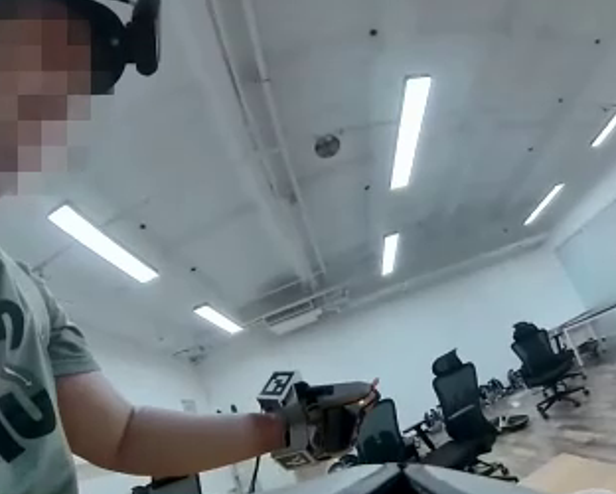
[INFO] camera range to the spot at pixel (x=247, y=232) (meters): 4.055
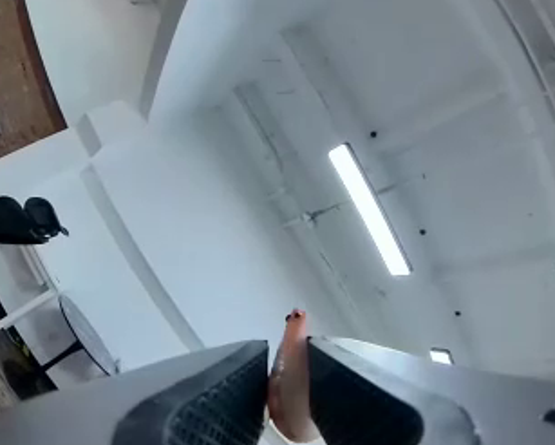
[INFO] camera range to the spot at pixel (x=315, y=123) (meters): 2.611
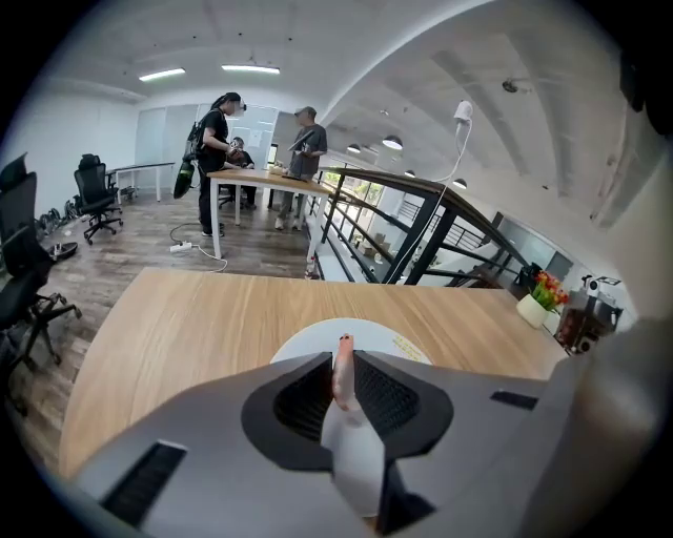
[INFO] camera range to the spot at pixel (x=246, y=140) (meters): 2.993
